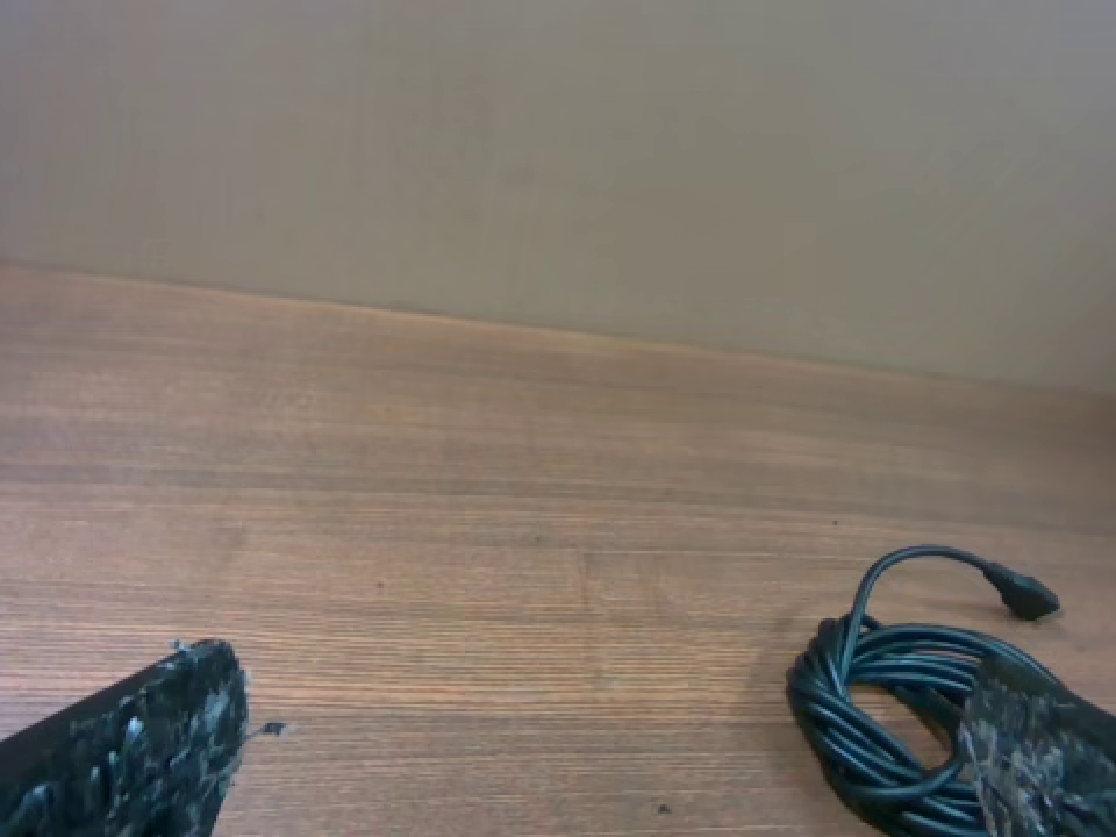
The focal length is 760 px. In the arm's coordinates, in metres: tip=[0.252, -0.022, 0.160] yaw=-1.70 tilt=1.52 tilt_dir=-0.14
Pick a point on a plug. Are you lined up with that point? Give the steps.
Plug: pixel (1028, 601)
Where the gripper would land if lowered vertically: below the image
Gap right in the image ≈ 0.254 m
Gap up in the image ≈ 0.238 m
Image right, in the arm's axes = (cos(yaw), sin(yaw)) = (cos(-1.70), sin(-1.70)) = (-0.129, -0.992)
Image up, in the arm's axes = (-sin(yaw), cos(yaw)) = (0.992, -0.129)
Move = gap right × image right + gap up × image up = 0.254 × (-0.129, -0.992) + 0.238 × (0.992, -0.129) = (0.203, -0.283) m
Goal = tip + move = (0.252, -0.022) + (0.203, -0.283) = (0.455, -0.305) m
Distance to move = √(0.203² + (-0.283)²) = 0.348 m
Lined up (within 0.02 m)? 0.348 ≥ 0.02, so no
